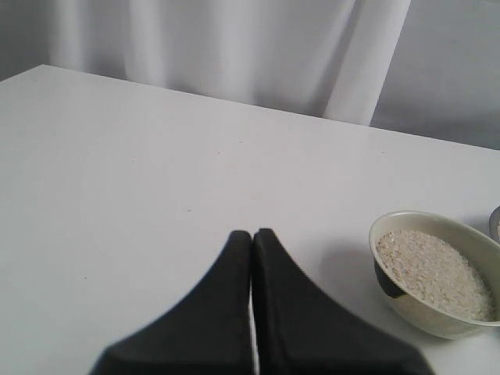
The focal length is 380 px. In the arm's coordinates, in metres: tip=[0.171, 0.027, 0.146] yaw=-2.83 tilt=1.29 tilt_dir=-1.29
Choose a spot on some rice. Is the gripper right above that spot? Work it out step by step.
Rice: pixel (423, 262)
Spot straight below the gripper: below the image
Error right in the image ≈ 0.175 m
Error up in the image ≈ 0.152 m
Image right, in the arm's axes = (cos(yaw), sin(yaw)) = (cos(-2.83), sin(-2.83)) = (-0.952, -0.307)
Image up, in the arm's axes = (-sin(yaw), cos(yaw)) = (0.307, -0.952)
Move = error right * image right + error up * image up = 0.175 * (-0.952, -0.307) + 0.152 * (0.307, -0.952) = (-0.120, -0.198) m
Target = tip + move = (0.171, 0.027) + (-0.120, -0.198) = (0.051, -0.171) m
Distance to move = sqrt((-0.120)^2 + (-0.198)^2) = 0.232 m
Lined up (within 0.02 m)? 0.232 >= 0.02, so no
